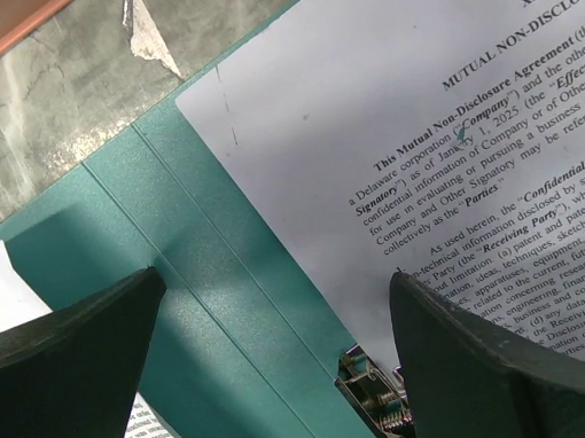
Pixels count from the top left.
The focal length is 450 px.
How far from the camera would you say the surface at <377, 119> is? 5.3 in.
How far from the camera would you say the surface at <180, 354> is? 6.3 in.
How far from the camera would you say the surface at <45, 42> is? 5.1 in.
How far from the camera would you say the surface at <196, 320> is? 6.1 in.
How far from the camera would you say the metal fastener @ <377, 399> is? 6.4 in.
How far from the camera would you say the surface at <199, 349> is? 6.3 in.
